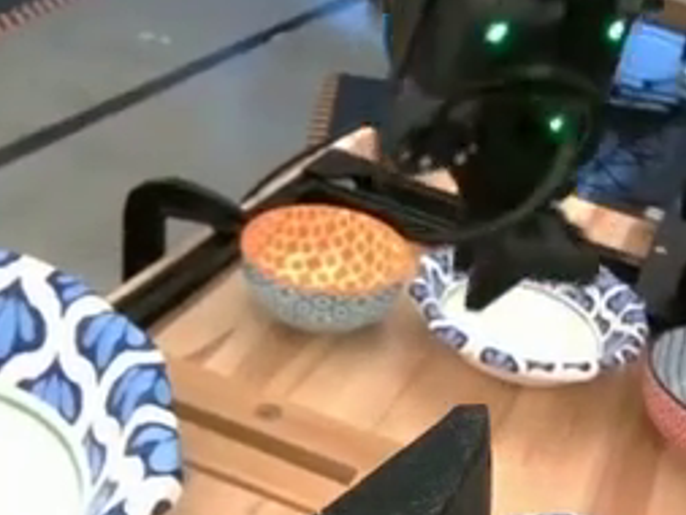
[INFO] depth at pixel [169, 239]: 29.6 inches
[INFO] camera range to pixel [239, 215]: 28.6 inches
[INFO] pixel [288, 454] depth: 12.8 inches
[INFO] pixel [570, 459] depth estimate: 23.1 inches
[INFO] camera-to-pixel [61, 93] distance: 116.0 inches
[INFO] pixel [465, 104] vs pixel [134, 199] nearer: pixel [465, 104]
